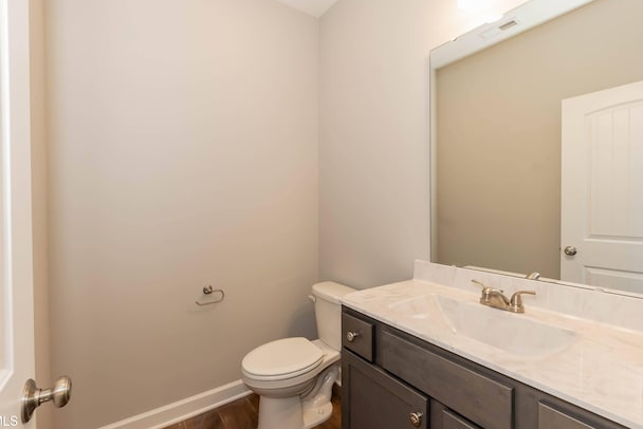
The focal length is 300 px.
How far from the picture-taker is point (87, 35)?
1497 millimetres

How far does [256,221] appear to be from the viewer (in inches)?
80.6

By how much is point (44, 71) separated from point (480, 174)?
2.04m

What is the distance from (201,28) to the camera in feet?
5.95

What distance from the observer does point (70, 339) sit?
1.48m

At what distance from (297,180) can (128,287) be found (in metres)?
1.24

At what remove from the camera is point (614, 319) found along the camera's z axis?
95cm

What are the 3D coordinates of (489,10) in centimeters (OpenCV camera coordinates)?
(70, -85, 127)

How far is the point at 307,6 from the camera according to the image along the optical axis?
7.10 ft

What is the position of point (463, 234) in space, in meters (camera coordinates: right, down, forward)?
(0.66, 0.09, 1.41)

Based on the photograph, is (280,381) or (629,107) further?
(280,381)

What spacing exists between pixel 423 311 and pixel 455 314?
0.40ft

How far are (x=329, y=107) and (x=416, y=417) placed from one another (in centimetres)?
191

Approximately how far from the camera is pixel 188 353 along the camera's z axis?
5.96 feet

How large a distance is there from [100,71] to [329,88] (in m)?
1.36

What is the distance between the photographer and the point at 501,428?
2.40ft

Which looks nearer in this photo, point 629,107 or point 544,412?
point 544,412

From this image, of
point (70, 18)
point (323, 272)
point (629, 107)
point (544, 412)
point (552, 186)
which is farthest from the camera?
point (323, 272)

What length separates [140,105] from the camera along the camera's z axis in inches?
64.8

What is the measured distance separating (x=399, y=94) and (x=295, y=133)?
837 mm

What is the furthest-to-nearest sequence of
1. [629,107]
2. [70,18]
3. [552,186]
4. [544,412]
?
1. [70,18]
2. [552,186]
3. [629,107]
4. [544,412]

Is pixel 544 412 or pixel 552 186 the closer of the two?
pixel 544 412

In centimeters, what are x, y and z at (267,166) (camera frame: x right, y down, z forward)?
(-38, -33, 209)
